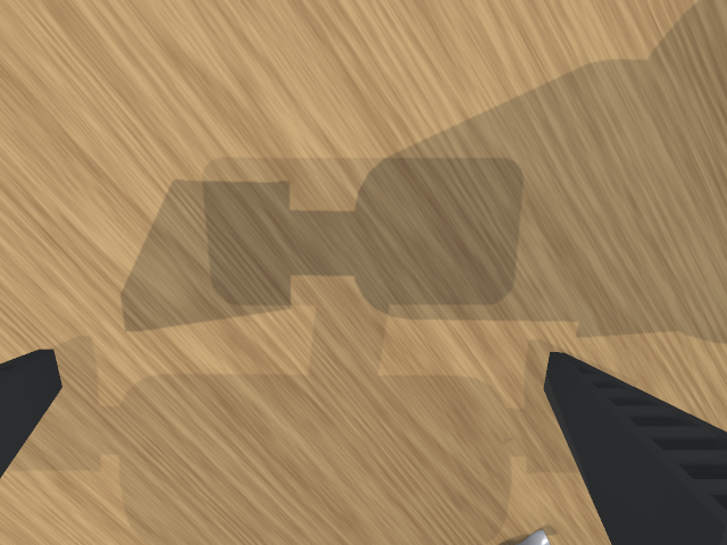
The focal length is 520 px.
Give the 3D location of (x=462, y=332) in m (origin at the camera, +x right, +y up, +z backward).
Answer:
(0.025, -0.015, -0.129)

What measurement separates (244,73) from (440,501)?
0.402ft

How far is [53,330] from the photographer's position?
12.8 centimetres

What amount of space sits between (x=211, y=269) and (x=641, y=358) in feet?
0.358

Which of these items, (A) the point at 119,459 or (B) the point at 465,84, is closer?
(B) the point at 465,84

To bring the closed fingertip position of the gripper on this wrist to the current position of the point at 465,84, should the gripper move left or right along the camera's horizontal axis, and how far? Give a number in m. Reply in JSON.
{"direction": "right", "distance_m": 0.034}

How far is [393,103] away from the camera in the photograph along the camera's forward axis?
0.361 feet

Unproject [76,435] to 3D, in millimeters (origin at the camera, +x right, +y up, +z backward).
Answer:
(-76, -43, -138)

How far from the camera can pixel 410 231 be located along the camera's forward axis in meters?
0.120

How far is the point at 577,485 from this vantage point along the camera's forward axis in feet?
0.478

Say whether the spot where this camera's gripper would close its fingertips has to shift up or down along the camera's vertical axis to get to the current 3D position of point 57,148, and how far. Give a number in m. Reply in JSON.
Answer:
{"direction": "up", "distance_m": 0.048}

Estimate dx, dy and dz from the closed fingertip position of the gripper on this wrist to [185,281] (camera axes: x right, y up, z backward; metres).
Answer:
(-0.030, 0.019, -0.010)

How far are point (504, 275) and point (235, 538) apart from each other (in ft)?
0.355

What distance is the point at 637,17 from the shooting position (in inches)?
4.13

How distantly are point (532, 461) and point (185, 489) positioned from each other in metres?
0.096

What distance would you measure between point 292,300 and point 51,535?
0.104 meters

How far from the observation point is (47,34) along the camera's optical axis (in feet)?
0.344

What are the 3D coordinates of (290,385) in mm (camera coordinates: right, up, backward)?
(-19, -29, -134)

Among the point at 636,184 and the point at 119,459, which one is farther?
the point at 119,459

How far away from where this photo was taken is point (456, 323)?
5.04 inches

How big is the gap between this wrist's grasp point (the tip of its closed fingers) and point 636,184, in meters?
0.085

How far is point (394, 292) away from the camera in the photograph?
12.5 cm

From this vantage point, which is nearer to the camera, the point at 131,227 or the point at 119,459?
the point at 131,227

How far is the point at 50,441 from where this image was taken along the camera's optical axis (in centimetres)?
13.9

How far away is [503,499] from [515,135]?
100mm
